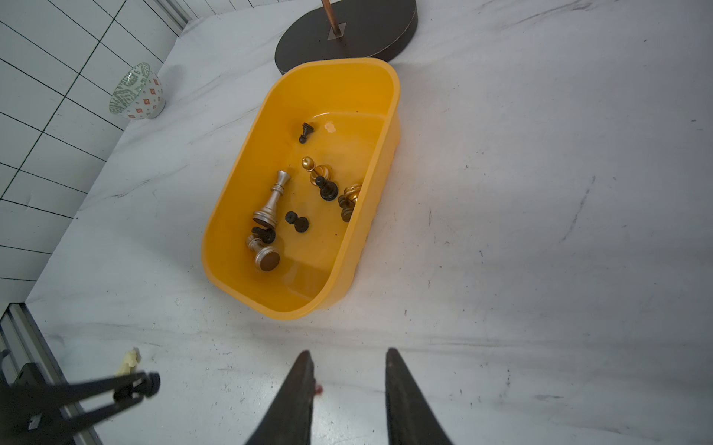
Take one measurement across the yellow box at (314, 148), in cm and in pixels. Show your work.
True span ≈ 24.4 cm
Opposite edges: (259, 311), (346, 59)
Span in the image = sqrt((346 - 259)^2 + (311 - 59)^2) = 267 px
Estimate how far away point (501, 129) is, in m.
0.24
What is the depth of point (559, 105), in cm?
22.8
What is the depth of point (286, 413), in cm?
6.5
